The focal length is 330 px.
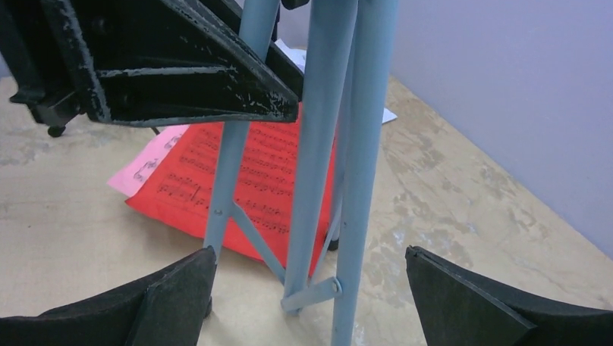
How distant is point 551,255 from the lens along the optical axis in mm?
396

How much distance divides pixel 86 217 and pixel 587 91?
2.027 feet

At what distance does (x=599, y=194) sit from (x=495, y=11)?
0.29 metres

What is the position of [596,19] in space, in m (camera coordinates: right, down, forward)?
(0.335, -0.178, 0.367)

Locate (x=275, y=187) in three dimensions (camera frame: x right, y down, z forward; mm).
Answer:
(-38, 18, 404)

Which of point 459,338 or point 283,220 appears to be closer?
point 459,338

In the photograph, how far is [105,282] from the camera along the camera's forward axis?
1.087 ft

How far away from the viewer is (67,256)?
34.8 cm

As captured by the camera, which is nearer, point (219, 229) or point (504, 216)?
point (219, 229)

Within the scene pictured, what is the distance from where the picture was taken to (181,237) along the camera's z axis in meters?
0.38

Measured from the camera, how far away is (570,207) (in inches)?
17.07

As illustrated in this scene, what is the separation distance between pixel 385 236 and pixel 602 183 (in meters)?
0.28

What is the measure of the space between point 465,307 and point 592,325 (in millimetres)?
42

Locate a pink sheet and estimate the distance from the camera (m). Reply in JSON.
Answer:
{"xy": [143, 171], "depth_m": 0.378}

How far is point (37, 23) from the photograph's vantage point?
4.55 inches

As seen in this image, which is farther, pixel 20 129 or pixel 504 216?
pixel 20 129

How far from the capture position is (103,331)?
0.223 ft

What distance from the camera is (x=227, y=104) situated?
14.5 centimetres
